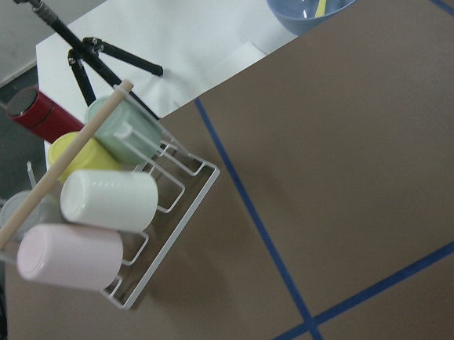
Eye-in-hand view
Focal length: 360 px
Tip to tip, the cup @ [119, 200] measures about 9 centimeters.
A gripper closing on the cup @ [119, 200] needs an opening of about 6 centimeters.
